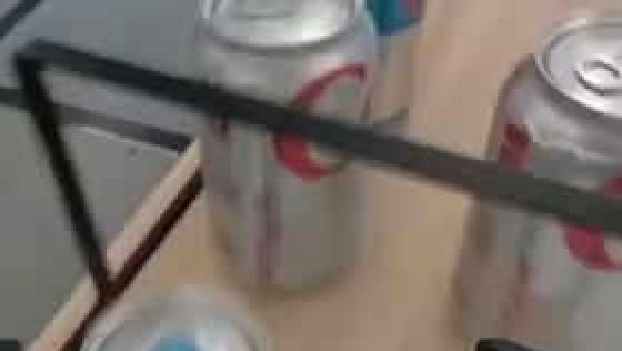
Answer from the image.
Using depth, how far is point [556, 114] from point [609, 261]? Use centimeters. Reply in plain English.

As the crow flies, point [556, 114] to point [609, 261] is 4.7 cm.

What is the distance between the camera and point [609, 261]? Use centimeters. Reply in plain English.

From the viewpoint of this photo, point [609, 261] is 22.4 cm away.

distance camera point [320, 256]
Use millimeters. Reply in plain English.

In camera coordinates, point [320, 256] has a depth of 293 mm.

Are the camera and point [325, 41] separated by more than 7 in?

yes

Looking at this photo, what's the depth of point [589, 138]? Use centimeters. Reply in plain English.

Measured from the camera, point [589, 138] is 20.9 cm away.

